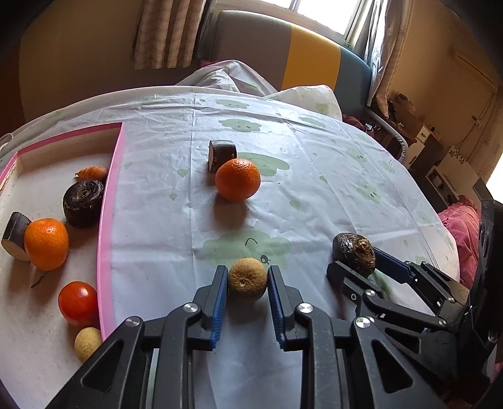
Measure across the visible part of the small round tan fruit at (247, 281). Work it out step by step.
True span ≈ 2.8 cm
Edge pixels: (247, 257), (247, 302)
Apparent span = 302 - 257 = 45 px
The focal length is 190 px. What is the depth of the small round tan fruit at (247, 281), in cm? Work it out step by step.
Distance from the camera = focal length × true span / apparent span = 190 × 2.8 / 45 = 11.8 cm
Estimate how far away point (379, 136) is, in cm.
119.1
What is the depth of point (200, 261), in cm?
13.2
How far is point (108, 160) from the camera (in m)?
0.166
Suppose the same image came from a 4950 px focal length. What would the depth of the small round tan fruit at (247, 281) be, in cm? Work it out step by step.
Distance from the camera = focal length × true span / apparent span = 4950 × 2.8 / 45 = 308.0 cm
